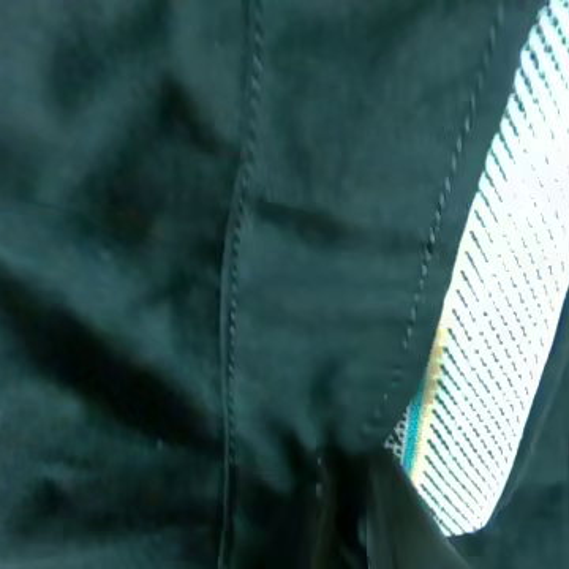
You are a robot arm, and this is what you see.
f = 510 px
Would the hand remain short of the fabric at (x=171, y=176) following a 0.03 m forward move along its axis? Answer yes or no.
Yes
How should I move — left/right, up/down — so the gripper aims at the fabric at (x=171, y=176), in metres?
Left 0.042 m and up 0.045 m
